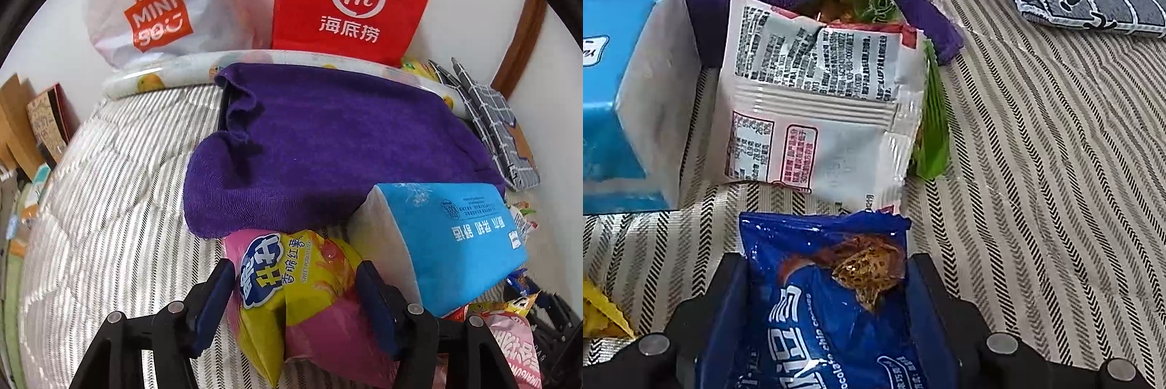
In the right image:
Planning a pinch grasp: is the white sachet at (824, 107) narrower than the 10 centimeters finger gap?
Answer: Yes
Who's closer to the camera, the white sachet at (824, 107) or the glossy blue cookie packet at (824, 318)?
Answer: The glossy blue cookie packet, by the look of it.
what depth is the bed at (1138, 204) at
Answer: Looks like 14 centimeters.
